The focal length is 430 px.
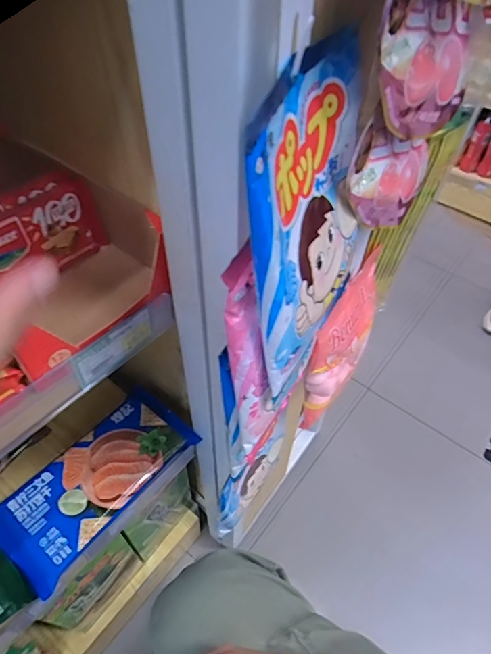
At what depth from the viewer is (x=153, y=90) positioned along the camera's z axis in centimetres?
22.1

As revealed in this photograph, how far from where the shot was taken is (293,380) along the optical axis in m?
0.356

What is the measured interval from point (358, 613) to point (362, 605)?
0.021m

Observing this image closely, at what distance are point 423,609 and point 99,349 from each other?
1100 millimetres

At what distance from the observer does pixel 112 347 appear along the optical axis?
1.054 feet

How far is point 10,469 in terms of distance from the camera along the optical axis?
0.524 m

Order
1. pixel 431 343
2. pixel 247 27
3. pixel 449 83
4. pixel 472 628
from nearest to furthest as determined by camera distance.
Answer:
pixel 247 27 → pixel 449 83 → pixel 472 628 → pixel 431 343

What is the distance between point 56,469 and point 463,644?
1.051 m

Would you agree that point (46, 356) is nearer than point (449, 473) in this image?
Yes

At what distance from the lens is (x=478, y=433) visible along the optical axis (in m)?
1.336

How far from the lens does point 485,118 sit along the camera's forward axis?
1599mm

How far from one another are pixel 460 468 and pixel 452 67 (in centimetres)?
98.8

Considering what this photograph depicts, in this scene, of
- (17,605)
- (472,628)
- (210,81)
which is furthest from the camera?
(472,628)

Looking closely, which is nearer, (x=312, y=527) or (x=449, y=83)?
(x=449, y=83)

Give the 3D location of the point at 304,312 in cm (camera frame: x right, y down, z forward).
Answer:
(3.6, -0.9, 26.1)

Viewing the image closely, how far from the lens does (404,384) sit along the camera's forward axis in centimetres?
139.0

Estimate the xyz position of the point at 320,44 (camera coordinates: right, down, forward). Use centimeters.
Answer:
(3.9, -14.8, 22.5)

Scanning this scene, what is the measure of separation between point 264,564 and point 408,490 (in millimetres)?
621

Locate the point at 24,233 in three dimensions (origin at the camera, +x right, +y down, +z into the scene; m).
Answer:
(-0.171, -0.073, 0.333)

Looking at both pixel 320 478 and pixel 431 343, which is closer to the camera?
pixel 320 478

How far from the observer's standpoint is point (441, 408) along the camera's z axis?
137.0 cm

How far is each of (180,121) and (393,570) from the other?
114.4 centimetres

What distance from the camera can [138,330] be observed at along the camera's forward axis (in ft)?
1.114
